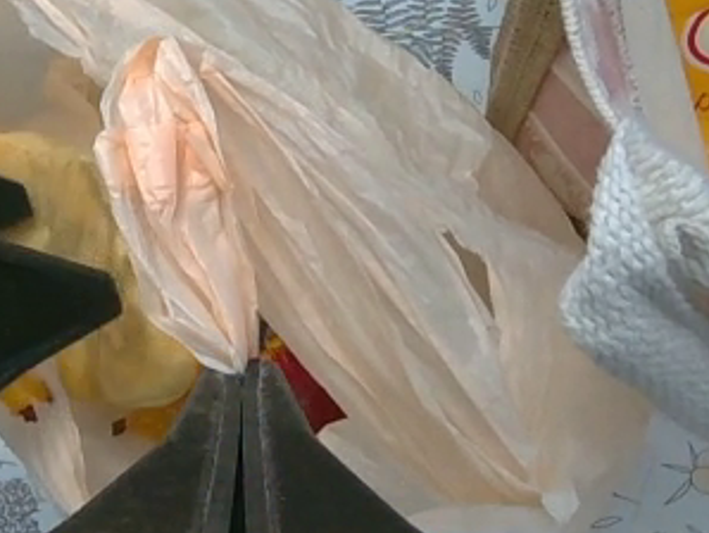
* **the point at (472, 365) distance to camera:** 0.210 m
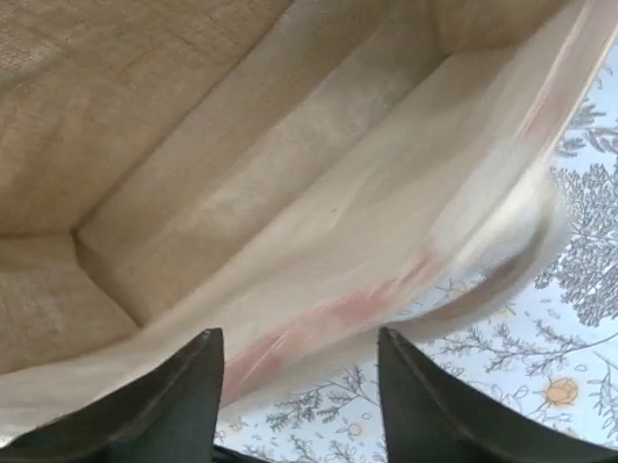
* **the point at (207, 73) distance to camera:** 0.382 m
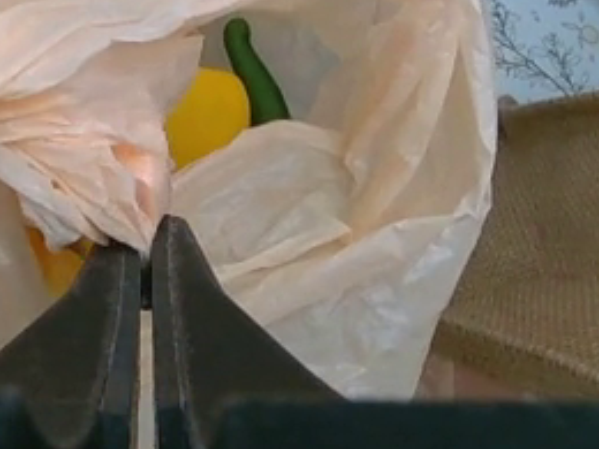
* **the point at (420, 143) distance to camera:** 0.168 m
